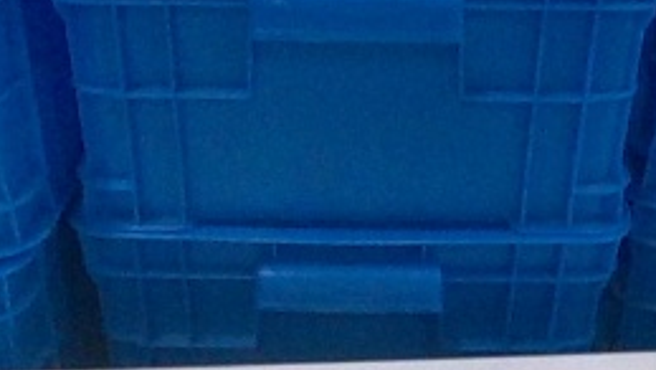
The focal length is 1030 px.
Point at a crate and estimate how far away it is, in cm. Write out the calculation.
Location: (386, 79)
Opposite edges: (69, 27), (644, 27)
Span in the image = 644 - 69 = 575 px
Actual span: about 28.9 cm
Distance = focal length * actual span / span in the image = 1030 * 28.9 / 575 = 51.8 cm
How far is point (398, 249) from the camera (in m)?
0.575
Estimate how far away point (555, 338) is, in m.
0.614
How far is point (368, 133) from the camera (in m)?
0.542
